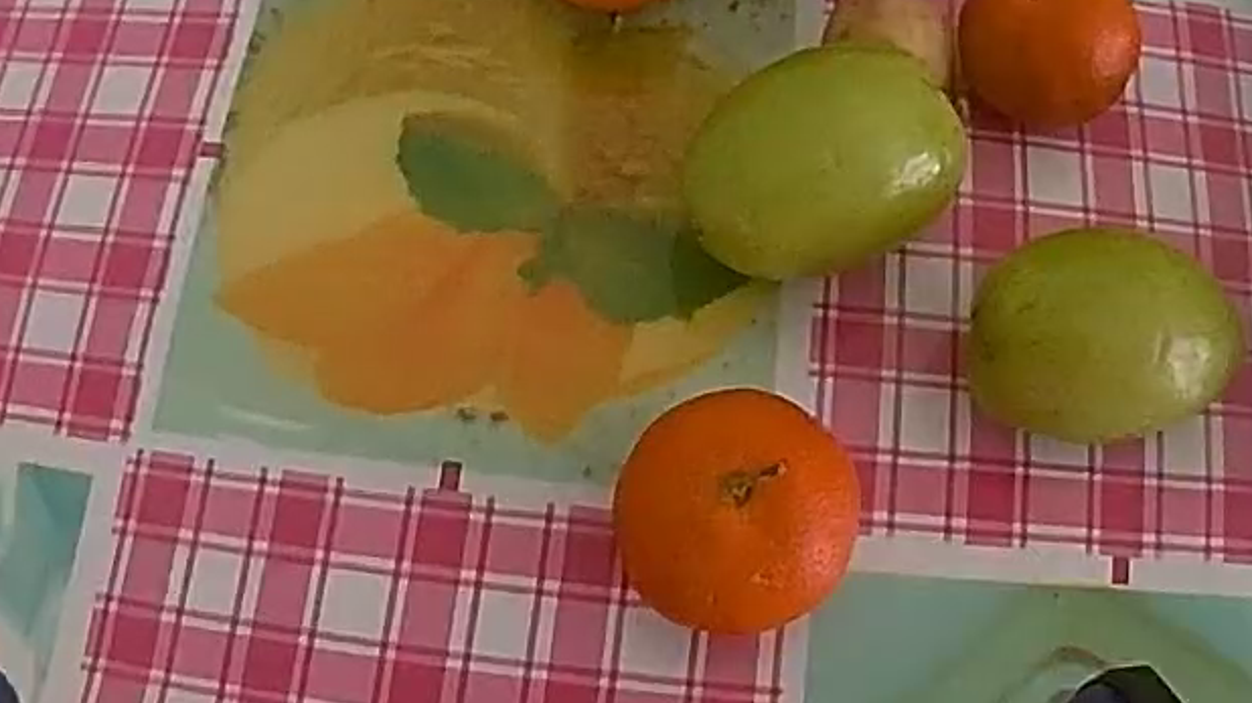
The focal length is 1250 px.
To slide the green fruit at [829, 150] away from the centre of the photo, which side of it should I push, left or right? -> Left
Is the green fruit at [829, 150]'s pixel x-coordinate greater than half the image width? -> Yes
